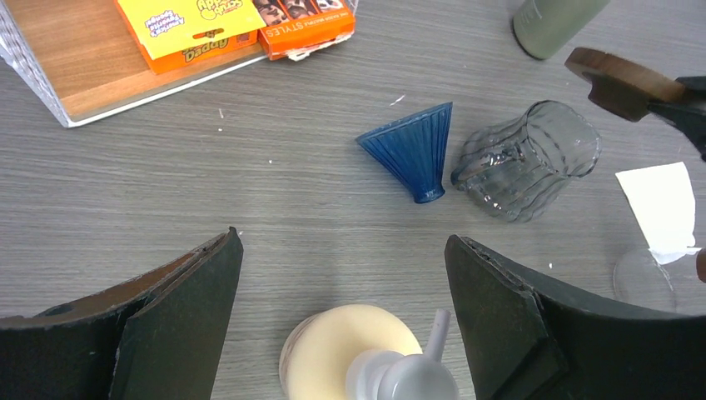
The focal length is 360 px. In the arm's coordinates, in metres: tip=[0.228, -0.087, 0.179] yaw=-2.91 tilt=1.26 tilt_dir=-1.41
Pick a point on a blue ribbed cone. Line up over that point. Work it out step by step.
Blue ribbed cone: at (405, 143)
Spot straight below the gripper: (298, 296)
Offset right in the image ≈ 0.082 m
Offset up in the image ≈ 0.130 m
Image right, in the arm's axes = (cos(yaw), sin(yaw)) = (cos(-2.91), sin(-2.91)) = (-0.973, -0.230)
Image up, in the arm's axes = (-sin(yaw), cos(yaw)) = (0.230, -0.973)
Move = offset right · image right + offset up · image up = 0.082 · (-0.973, -0.230) + 0.130 · (0.230, -0.973) = (-0.050, -0.145) m
New position = tip + move = (0.228, -0.087) + (-0.050, -0.145) = (0.178, -0.232) m
Distance to move = √((-0.050)² + (-0.145)²) = 0.153 m
Already lined up (within 0.02 m)? 0.153 ≥ 0.02, so no
